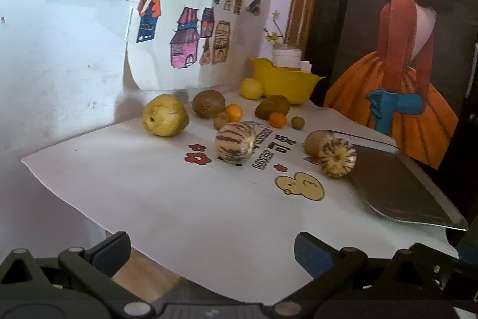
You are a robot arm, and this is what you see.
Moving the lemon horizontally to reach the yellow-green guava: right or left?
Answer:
left
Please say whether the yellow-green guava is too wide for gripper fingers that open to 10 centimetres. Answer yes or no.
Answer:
no
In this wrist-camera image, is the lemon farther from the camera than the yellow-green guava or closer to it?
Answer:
farther
